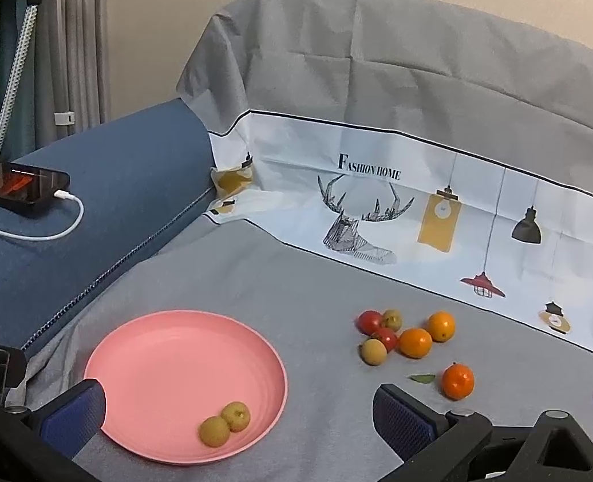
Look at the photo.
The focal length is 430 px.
The z-distance from the camera to point (363, 78) is 0.726m.
Point (566, 119) has a depth from the camera of 0.657m.
Point (290, 169) is at a depth of 0.806m.
Comparing how far point (8, 181) and point (368, 338) are from the camera, the nearer is point (8, 181).
Point (374, 44) appears at a camera distance of 0.708m.
